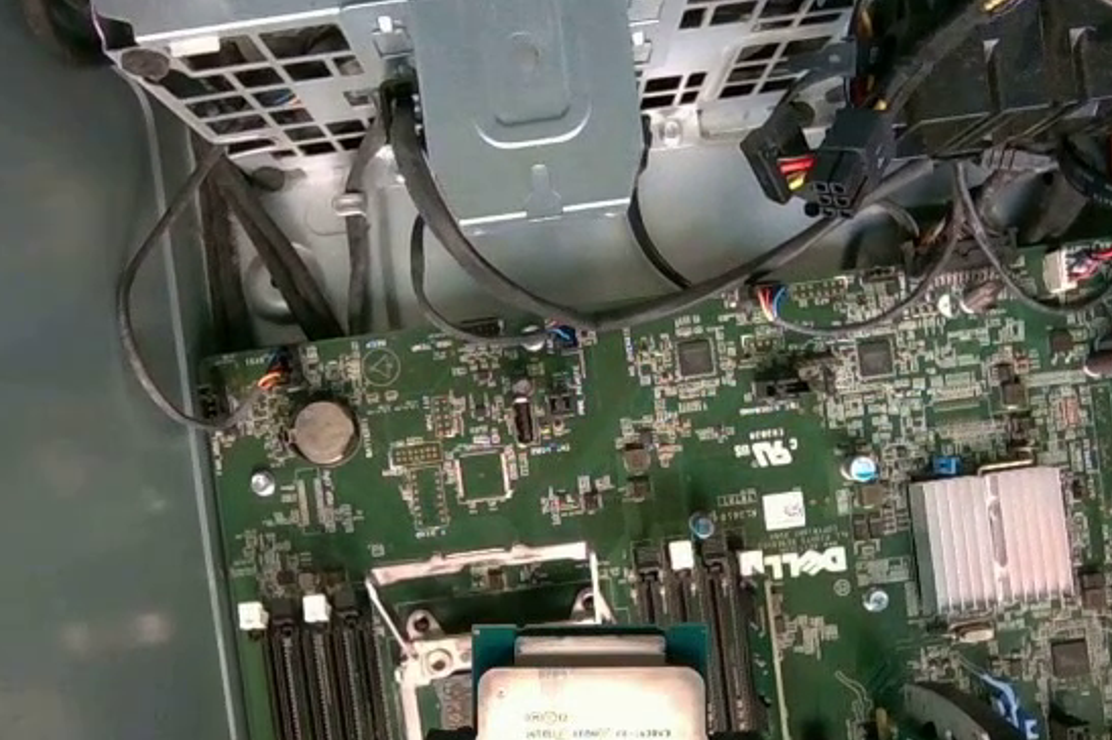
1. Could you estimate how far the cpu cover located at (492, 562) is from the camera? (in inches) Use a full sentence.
From the viewpoint of this photo, the cpu cover located at (492, 562) is 10.4in away.
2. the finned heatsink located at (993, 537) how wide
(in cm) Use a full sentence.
The finned heatsink located at (993, 537) has a width of 4.8cm.
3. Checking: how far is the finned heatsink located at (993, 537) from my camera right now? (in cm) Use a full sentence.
The finned heatsink located at (993, 537) sits 25.3cm from the camera.
